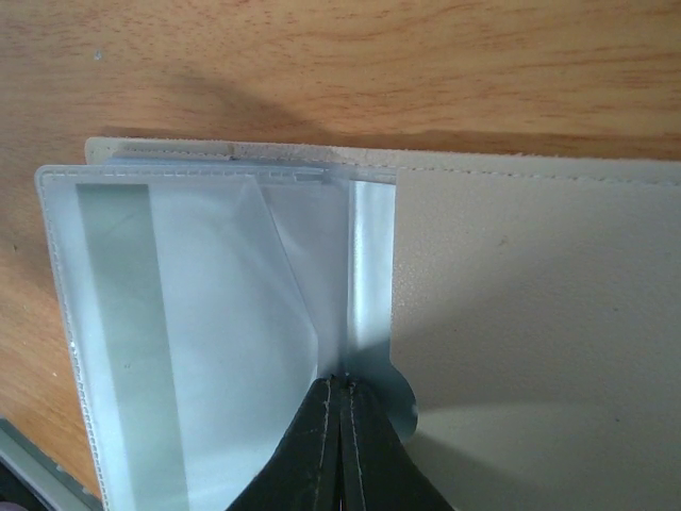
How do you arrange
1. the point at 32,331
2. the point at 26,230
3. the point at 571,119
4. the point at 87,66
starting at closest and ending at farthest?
the point at 571,119 < the point at 87,66 < the point at 26,230 < the point at 32,331

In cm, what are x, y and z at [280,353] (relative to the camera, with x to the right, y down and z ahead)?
(-1.3, 2.2, 9.2)

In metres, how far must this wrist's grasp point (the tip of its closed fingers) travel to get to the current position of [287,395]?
0.01

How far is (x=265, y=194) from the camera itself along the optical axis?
0.08m

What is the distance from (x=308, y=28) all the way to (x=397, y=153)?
31mm

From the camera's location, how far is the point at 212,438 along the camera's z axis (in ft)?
0.35

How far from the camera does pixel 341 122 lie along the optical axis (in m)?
0.08

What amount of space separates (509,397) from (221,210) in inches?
2.51

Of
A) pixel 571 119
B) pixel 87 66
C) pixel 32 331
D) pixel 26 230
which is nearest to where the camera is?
pixel 571 119

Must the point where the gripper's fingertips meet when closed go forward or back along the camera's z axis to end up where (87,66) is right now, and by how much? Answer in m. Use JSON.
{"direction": "forward", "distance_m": 0.026}

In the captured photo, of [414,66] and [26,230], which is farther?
[26,230]

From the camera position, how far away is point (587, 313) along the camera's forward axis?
2.37 inches

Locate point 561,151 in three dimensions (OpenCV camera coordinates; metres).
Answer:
(0.034, -0.015, 0.063)

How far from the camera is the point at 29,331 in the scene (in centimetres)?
20.0

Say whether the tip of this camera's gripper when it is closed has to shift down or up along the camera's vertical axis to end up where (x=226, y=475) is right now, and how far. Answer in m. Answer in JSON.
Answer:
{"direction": "down", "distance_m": 0.027}

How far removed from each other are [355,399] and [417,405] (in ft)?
0.04

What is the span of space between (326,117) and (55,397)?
20.6cm

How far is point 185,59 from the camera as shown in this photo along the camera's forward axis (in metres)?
0.10

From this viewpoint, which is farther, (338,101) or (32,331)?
(32,331)

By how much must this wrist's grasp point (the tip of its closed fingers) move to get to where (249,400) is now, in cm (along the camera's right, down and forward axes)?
(-2.2, 0.2, 0.4)

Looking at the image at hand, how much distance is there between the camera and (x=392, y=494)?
52 millimetres

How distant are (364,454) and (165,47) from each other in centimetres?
10.1

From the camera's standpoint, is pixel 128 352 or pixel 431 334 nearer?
pixel 431 334

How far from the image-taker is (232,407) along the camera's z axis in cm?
10.2

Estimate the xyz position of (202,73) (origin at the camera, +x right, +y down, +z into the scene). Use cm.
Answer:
(-3.2, -4.2, 9.8)

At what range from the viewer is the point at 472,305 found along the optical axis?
69mm
